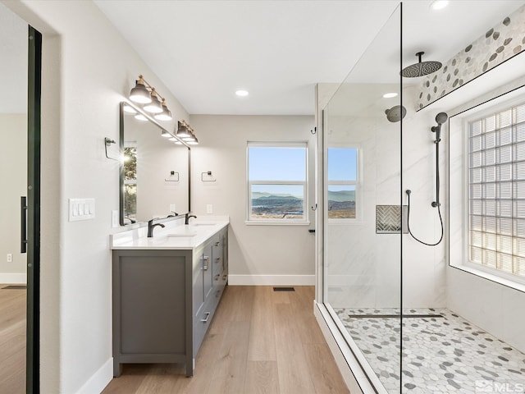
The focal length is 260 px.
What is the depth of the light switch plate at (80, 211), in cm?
147.9
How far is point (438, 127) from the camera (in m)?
2.605
